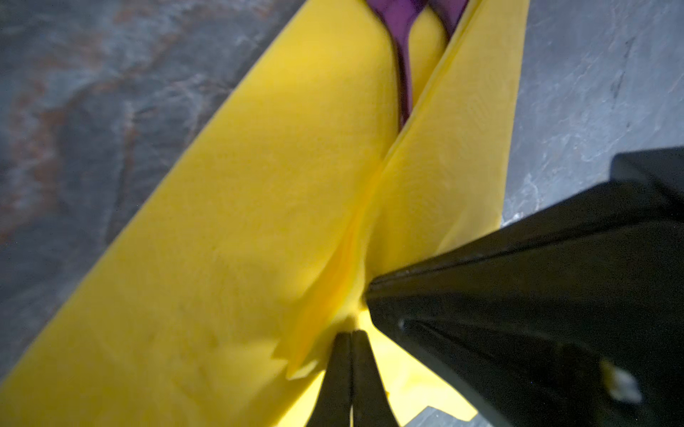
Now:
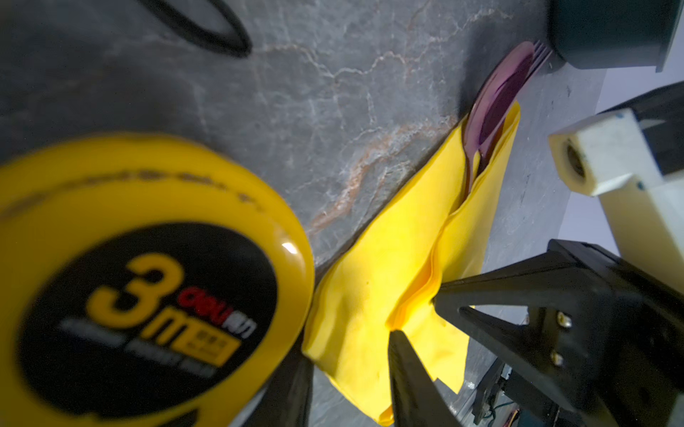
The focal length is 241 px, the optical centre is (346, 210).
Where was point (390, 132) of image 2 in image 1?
[93, 22]
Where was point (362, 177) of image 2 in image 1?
[54, 137]
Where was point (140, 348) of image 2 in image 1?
moved
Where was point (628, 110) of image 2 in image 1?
moved
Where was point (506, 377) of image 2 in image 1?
hidden
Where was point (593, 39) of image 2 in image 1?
out of view
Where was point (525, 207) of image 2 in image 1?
[628, 106]
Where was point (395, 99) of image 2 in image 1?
out of view
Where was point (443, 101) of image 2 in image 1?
out of view
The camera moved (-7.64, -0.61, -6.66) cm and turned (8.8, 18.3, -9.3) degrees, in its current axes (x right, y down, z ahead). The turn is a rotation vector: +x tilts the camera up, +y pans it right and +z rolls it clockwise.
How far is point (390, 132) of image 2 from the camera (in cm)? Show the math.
In image 1: (93, 22)
Lens distortion: small, but non-square pixels can throw off triangulation
Depth ≈ 10.2 cm
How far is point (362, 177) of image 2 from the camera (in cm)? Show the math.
In image 1: (54, 137)
Lens distortion: small
Corrected for the turn = (54, 137) rotated by (-8.8, -18.3, 9.3) degrees = (-197, 60)
Shift in x = -197 - 362 = -559 px
Pixels from centre = -197 - 346 = -543 px
Depth = (focal length * move right - pixels from centre * move ahead) / shift = (241 * (-7.64) - (-543) * (-6.66)) / (-559) = (-1841.24 - 3616.38) / (-559) = -5457.62 / (-559) = 9.8 cm
